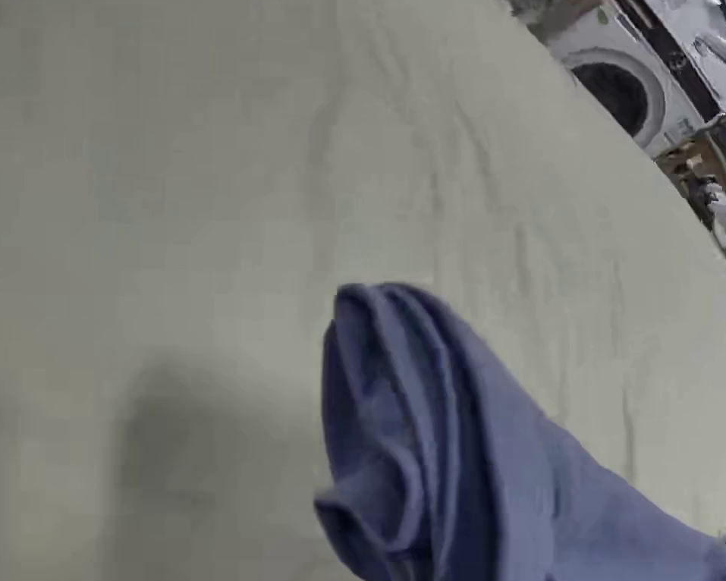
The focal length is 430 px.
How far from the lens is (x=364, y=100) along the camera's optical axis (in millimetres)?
288

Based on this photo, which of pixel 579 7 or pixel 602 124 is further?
pixel 579 7

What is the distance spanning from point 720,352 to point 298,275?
728mm

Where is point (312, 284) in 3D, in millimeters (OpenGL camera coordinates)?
(-23, 3, -198)

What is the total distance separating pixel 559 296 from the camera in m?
0.315

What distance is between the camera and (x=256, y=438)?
0.153 m

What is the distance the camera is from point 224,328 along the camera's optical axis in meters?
0.167

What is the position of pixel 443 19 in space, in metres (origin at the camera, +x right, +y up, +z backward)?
(0.076, 0.342, -0.476)

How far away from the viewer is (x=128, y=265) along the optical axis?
0.156 metres

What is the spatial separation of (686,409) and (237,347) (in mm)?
467

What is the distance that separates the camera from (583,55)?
1.198 metres

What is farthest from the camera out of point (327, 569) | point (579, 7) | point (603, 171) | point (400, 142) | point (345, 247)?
point (579, 7)

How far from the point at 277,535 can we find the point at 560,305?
26.5cm

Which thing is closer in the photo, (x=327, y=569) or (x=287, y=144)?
(x=327, y=569)

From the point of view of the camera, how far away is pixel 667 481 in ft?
0.956

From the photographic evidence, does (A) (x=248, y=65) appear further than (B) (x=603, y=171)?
No

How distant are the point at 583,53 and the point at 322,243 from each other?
144.0 cm

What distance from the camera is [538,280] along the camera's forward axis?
1.011 feet

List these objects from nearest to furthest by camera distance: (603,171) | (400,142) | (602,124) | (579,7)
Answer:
(400,142), (603,171), (602,124), (579,7)

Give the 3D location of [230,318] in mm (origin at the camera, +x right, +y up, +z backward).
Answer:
(-53, -10, -170)

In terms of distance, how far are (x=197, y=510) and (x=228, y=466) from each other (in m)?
0.020

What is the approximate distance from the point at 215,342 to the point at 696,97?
167.6 cm

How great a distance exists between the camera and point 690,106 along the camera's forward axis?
3.766 ft
